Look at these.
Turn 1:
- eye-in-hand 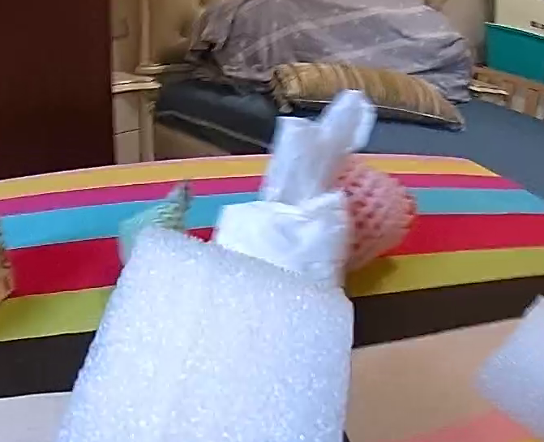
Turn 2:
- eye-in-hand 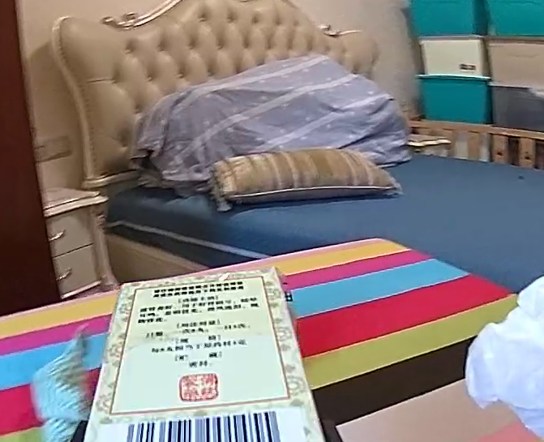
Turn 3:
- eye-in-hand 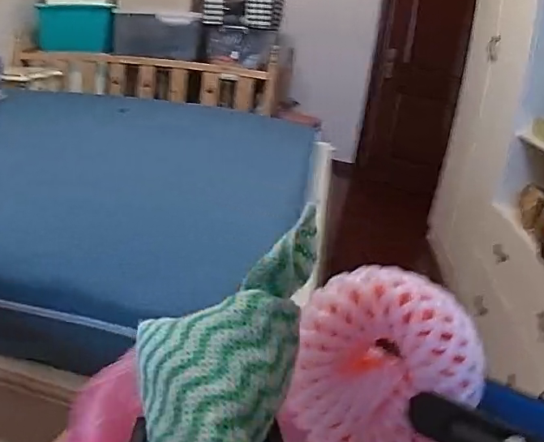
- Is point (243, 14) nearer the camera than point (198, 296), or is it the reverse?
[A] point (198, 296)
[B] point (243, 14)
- [A]
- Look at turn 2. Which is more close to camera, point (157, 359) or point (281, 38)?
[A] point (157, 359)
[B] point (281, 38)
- [A]
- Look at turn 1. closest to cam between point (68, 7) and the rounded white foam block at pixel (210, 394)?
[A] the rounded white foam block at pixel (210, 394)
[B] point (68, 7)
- [A]
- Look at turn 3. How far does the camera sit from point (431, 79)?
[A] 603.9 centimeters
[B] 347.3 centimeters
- [B]
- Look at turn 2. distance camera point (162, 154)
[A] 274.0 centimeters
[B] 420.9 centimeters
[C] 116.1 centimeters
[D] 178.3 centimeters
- [D]
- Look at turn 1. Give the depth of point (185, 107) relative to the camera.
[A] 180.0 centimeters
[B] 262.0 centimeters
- [A]
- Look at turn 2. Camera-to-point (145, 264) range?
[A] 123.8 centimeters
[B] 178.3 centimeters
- [B]
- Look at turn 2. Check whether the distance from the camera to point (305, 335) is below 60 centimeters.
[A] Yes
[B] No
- [A]
